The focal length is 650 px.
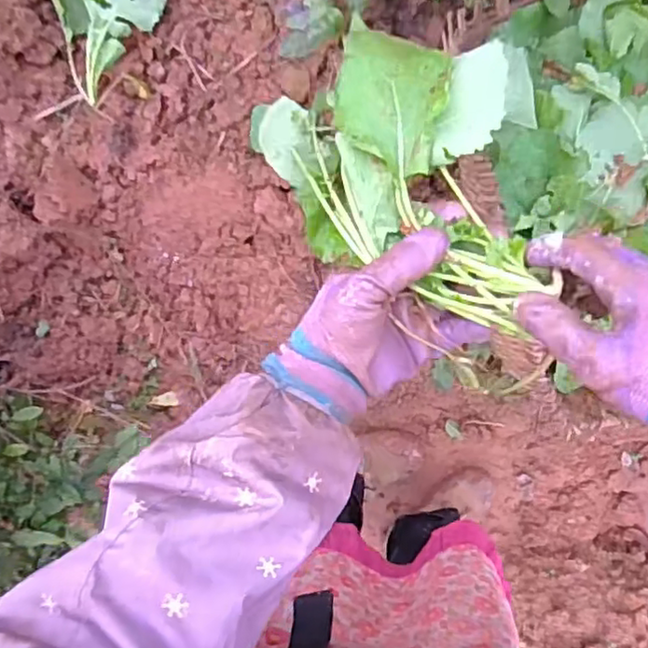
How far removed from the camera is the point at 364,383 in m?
0.385

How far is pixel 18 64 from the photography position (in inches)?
36.98

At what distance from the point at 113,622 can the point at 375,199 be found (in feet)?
0.879

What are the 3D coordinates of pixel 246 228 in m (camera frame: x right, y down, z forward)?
(-0.106, -0.130, 0.974)

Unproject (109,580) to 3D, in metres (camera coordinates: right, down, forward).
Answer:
(-0.101, 0.124, 0.308)

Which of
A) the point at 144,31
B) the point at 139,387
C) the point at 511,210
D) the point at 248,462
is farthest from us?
the point at 139,387

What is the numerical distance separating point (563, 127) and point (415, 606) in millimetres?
537

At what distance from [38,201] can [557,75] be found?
0.687 m

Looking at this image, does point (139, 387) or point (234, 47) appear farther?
point (139, 387)

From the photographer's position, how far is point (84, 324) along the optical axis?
3.277ft

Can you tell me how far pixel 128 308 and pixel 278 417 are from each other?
0.698 meters

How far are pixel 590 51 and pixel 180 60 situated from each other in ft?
1.679

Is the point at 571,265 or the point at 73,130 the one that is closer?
the point at 571,265

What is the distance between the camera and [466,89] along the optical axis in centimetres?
39.1

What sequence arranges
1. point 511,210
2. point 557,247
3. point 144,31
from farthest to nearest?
point 144,31, point 511,210, point 557,247

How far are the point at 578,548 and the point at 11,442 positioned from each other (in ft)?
3.182

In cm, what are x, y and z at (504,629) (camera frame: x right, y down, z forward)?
(15.9, 26.8, 52.7)

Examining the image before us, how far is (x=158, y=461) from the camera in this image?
360 mm

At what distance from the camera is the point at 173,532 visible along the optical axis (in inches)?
12.50

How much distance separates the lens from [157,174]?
0.962m

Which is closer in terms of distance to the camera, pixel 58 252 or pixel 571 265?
pixel 571 265

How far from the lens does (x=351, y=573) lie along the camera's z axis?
2.149ft

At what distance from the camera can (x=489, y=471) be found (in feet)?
3.775
